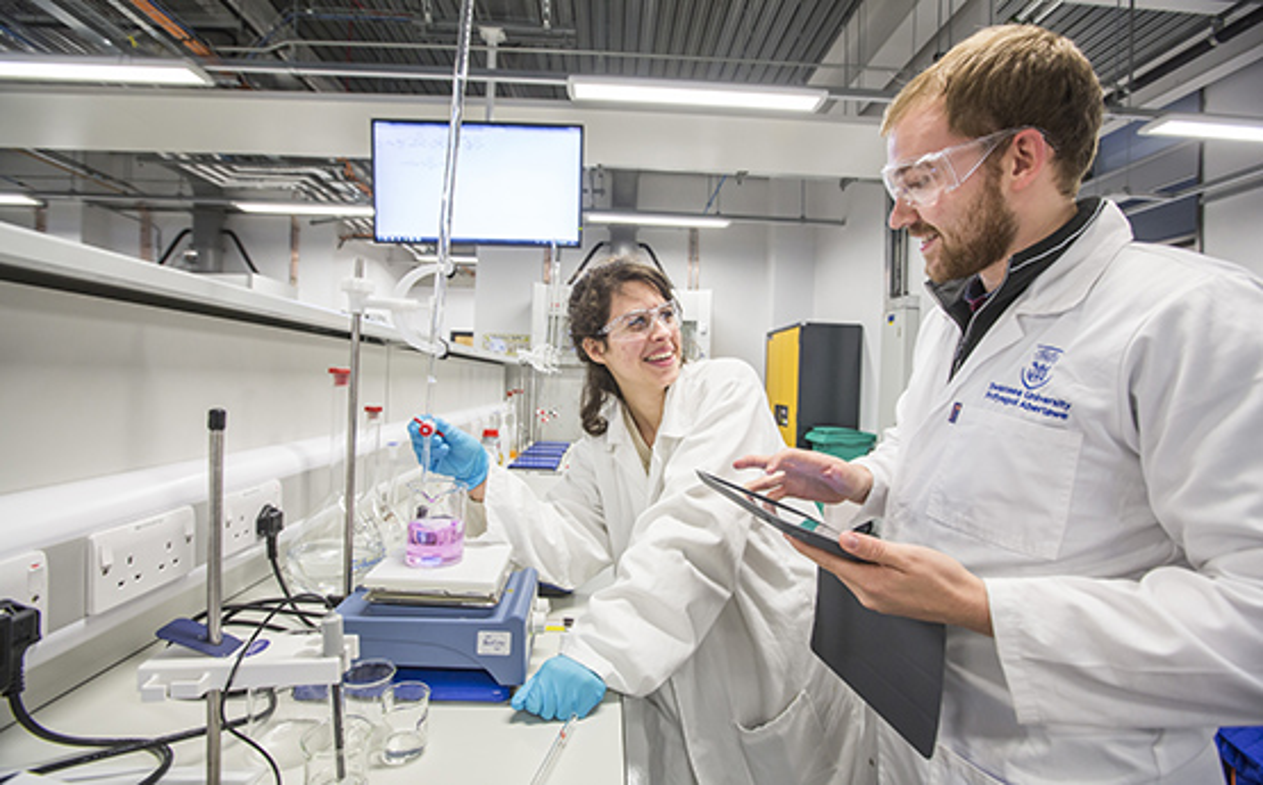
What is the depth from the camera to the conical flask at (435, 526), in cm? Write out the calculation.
Opposite edges: (431, 473), (425, 568)
Real span across the line of sight ~ 13.7 cm
Span in pixels = sqrt((431 - 425)**2 + (568 - 473)**2) = 95 px
Focal length ~ 600 px
Distance = focal length * real span / span in pixels = 600 * 13.7 / 95 = 86.5 cm
